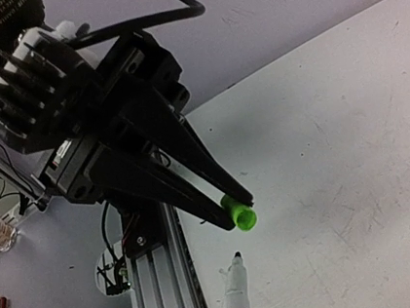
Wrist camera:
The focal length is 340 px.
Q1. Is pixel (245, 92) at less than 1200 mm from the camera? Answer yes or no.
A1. Yes.

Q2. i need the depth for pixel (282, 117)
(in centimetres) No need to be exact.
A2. 51 cm.

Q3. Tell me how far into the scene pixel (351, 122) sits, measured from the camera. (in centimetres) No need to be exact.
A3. 44 cm.

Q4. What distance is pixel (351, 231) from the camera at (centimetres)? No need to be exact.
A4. 35 cm.

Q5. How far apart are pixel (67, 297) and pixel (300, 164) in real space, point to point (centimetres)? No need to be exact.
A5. 43 cm.

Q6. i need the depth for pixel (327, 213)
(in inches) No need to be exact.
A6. 15 in.

